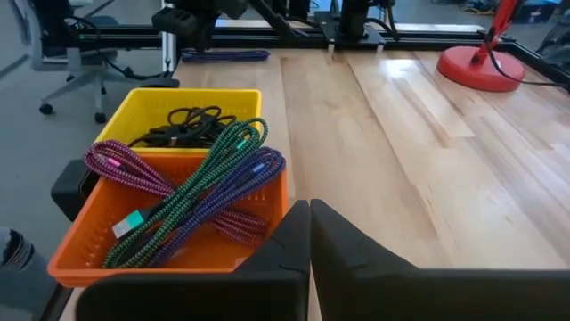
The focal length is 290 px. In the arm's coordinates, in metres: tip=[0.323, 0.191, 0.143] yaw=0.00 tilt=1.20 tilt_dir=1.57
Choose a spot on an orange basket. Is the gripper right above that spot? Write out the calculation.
Orange basket: pixel (210, 254)
Going straight down, the gripper lands: below the picture
Gap right in the picture ≈ -0.074 m
Gap up in the picture ≈ 0.068 m
Picture right, in the arm's axes = (cos(yaw), sin(yaw)) = (cos(0.00), sin(0.00)) = (1.000, 0.000)
Picture up, in the arm's axes = (-sin(yaw), cos(yaw)) = (0.000, 1.000)
Move = gap right * picture right + gap up * picture up = -0.074 * (1.000, 0.000) + 0.068 * (0.000, 1.000) = (-0.074, 0.068) m
Goal = tip + move = (0.323, 0.191) + (-0.074, 0.068) = (0.249, 0.259) m
Distance to move = sqrt((-0.074)^2 + 0.068^2) = 0.100 m
Lined up (within 0.02 m)? 0.100 >= 0.02, so no
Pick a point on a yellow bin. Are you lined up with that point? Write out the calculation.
Yellow bin: pixel (141, 114)
Going straight down, the gripper lands: below the picture
Gap right in the picture ≈ -0.176 m
Gap up in the picture ≈ 0.217 m
Picture right, in the arm's axes = (cos(yaw), sin(yaw)) = (cos(0.00), sin(0.00)) = (1.000, 0.000)
Picture up, in the arm's axes = (-sin(yaw), cos(yaw)) = (0.000, 1.000)
Move = gap right * picture right + gap up * picture up = -0.176 * (1.000, 0.000) + 0.217 * (0.000, 1.000) = (-0.176, 0.217) m
Goal = tip + move = (0.323, 0.191) + (-0.176, 0.217) = (0.147, 0.408) m
Distance to move = sqrt((-0.176)^2 + 0.217^2) = 0.279 m
Lined up (within 0.02 m)? 0.279 >= 0.02, so no
